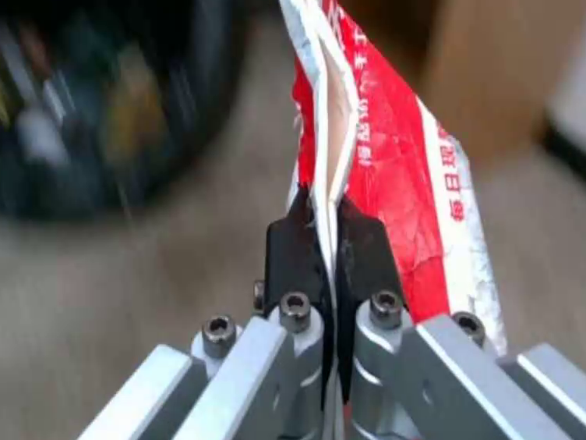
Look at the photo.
Question: How long would a straight line from the point at x=193, y=232 to the point at x=479, y=148 be?
(A) 49.8 cm
(B) 34.2 cm
(C) 105.7 cm
(D) 72.6 cm
Answer: (A) 49.8 cm

Question: Give me the range from the camera to the point at x=193, y=232.
(A) 82.9 cm
(B) 52.5 cm
Answer: (B) 52.5 cm

Question: Depth of the point at x=224, y=282 from the viewer?
(A) 22.5 cm
(B) 48.1 cm
Answer: (B) 48.1 cm

Question: Find the distance between the point at x=573, y=260 and the camera.
(A) 25.0 cm
(B) 114.5 cm
(C) 53.5 cm
(D) 11.7 cm
Answer: (C) 53.5 cm

Question: I want to know how far the point at x=479, y=148 is from the camera.
(A) 67.0 cm
(B) 137.1 cm
(C) 280.5 cm
Answer: (A) 67.0 cm

Question: Depth to the point at x=92, y=367, please.
(A) 88.1 cm
(B) 412.3 cm
(C) 40.7 cm
(D) 190.6 cm
Answer: (C) 40.7 cm

Question: Depth to the point at x=248, y=241, please.
(A) 52.1 cm
(B) 136.6 cm
(C) 32.2 cm
(D) 84.4 cm
Answer: (A) 52.1 cm

